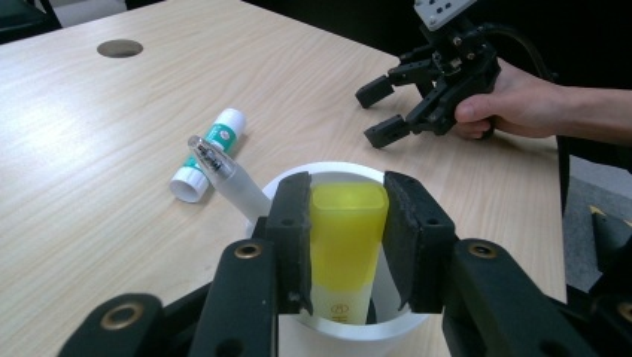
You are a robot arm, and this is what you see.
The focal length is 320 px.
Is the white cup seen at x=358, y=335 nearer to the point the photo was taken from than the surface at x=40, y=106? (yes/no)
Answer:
Yes
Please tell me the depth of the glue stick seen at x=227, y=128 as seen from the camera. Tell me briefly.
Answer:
Maybe 28.2 centimetres.
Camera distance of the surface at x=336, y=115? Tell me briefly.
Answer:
Roughly 36.4 centimetres.
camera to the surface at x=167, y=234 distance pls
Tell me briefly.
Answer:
23.1 centimetres from the camera.
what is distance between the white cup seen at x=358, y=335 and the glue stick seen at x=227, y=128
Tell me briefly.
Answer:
Approximately 22.8 centimetres.
